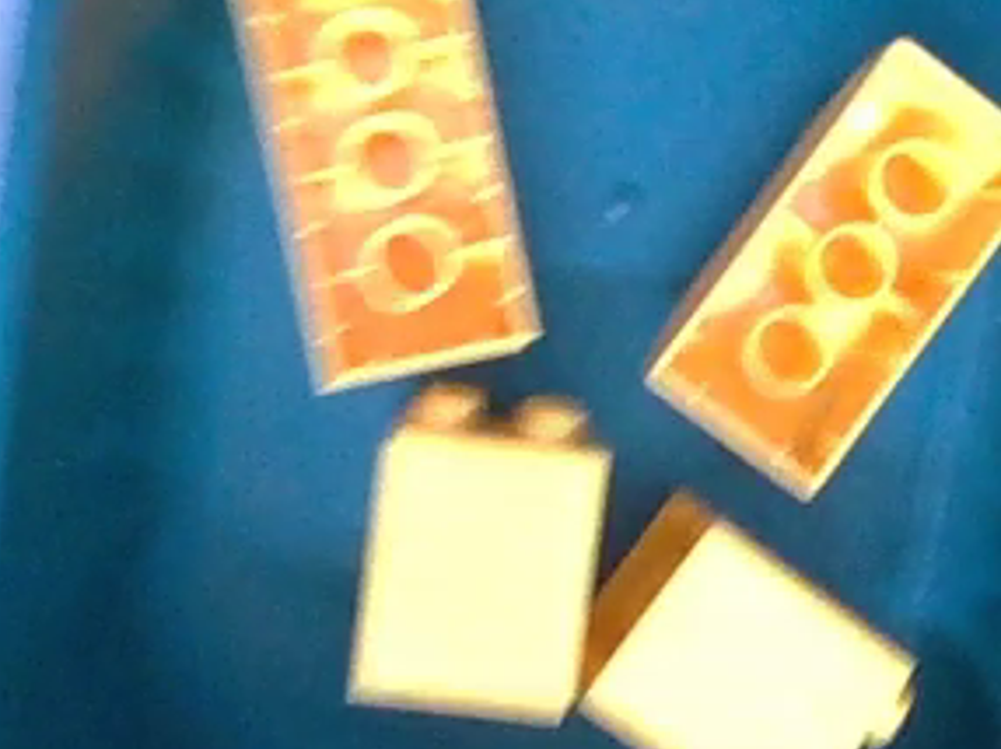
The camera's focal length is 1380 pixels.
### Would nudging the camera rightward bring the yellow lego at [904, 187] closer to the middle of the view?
yes

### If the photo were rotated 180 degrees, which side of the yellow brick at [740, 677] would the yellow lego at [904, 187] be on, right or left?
left

